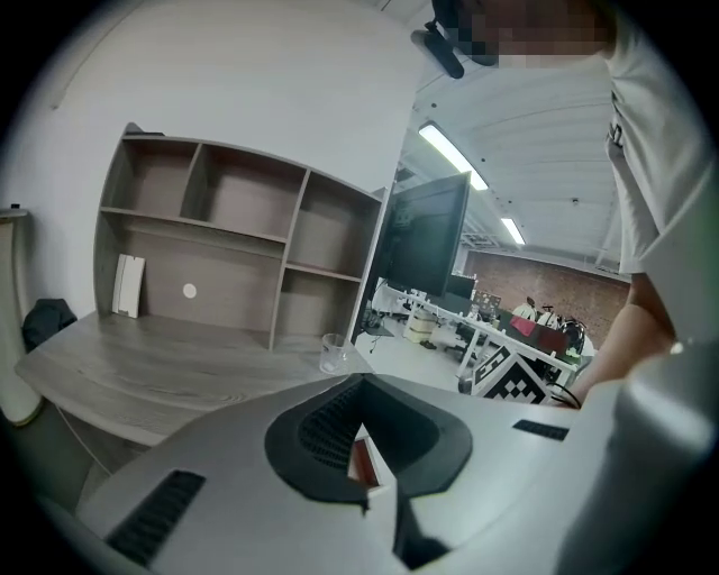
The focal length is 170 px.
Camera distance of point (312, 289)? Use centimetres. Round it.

Maybe 63 cm.

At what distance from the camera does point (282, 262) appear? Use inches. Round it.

That's 17 in.

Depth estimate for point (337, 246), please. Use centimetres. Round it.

Approximately 63 cm.

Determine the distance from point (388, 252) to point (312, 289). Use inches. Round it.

Looks like 30 in.

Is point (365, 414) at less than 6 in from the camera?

yes

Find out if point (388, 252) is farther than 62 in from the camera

no

